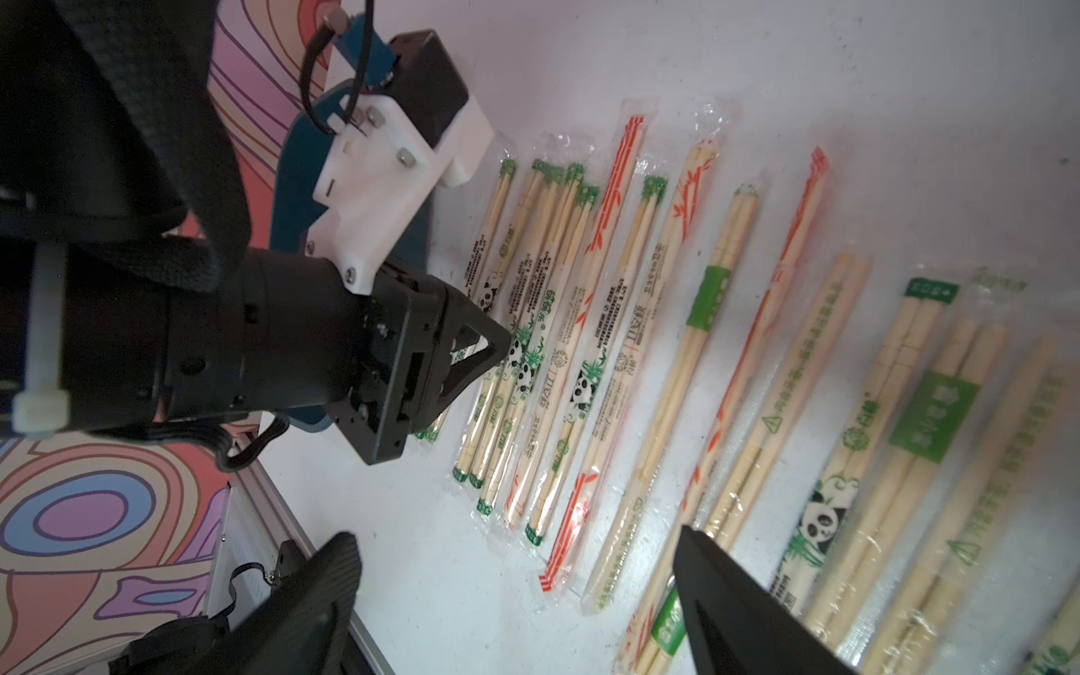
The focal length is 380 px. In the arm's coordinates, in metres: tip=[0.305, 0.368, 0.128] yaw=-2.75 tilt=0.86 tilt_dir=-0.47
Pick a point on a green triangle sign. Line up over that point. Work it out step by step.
Green triangle sign: at (965, 552)
Going straight down, the gripper lands at: (664, 482)
Gap right in the picture ≈ 0.097 m
Gap up in the picture ≈ -0.009 m
Picture right, in the arm's axes = (cos(yaw), sin(yaw)) = (cos(-2.75), sin(-2.75)) = (-0.924, -0.382)
Picture up, in the arm's axes = (-sin(yaw), cos(yaw)) = (0.382, -0.924)
Move = gap right × picture right + gap up × picture up = 0.097 × (-0.924, -0.382) + (-0.009) × (0.382, -0.924) = (-0.093, -0.029) m
Goal = tip + move = (0.305, 0.368) + (-0.093, -0.029) = (0.212, 0.339) m
Distance to move = √((-0.093)² + (-0.029)²) = 0.097 m
Lined up before the move (within 0.02 m)? 0.097 ≥ 0.02, so no
